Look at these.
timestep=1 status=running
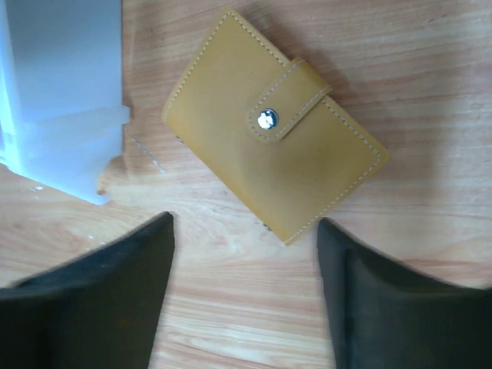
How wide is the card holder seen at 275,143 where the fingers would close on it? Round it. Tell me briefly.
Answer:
roughly 4 inches
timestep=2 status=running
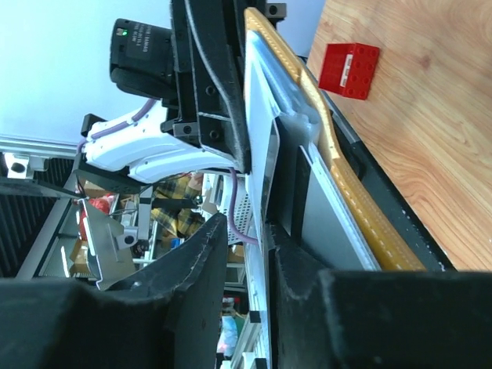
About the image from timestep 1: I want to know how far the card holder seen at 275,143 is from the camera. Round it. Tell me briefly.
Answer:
Estimated at 6 inches.
